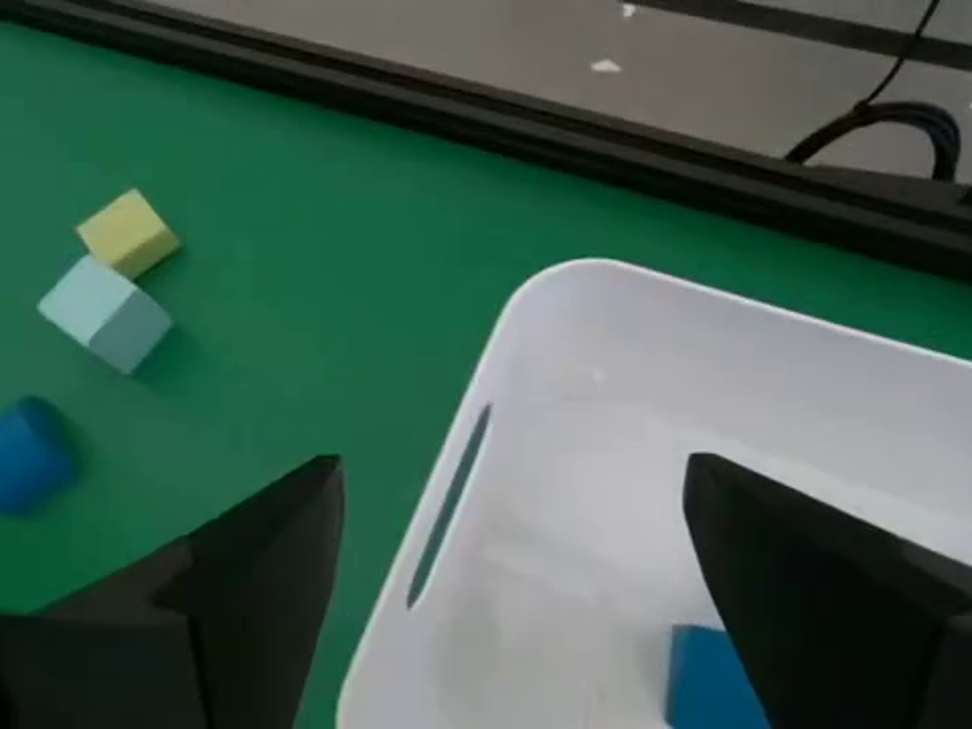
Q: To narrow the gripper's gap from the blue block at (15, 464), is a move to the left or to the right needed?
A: left
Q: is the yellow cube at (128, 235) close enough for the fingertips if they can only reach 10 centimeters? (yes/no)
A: no
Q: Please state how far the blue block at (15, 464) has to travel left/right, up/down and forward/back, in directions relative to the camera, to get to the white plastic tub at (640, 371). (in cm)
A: right: 21.8 centimeters; up: 3.4 centimeters; back: 3.3 centimeters
